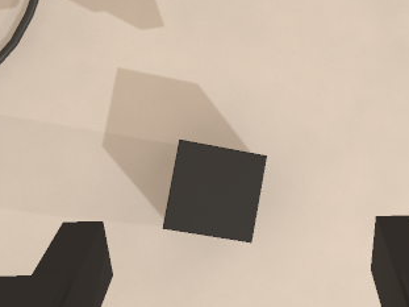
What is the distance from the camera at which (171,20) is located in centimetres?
23.7

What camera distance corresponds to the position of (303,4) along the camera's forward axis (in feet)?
0.784

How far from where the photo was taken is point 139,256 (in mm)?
231

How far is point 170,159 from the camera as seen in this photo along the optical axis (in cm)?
23.4

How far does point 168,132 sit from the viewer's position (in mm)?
235

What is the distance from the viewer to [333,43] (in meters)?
0.239

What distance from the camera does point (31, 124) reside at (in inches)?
9.19

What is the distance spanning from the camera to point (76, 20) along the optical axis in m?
0.236
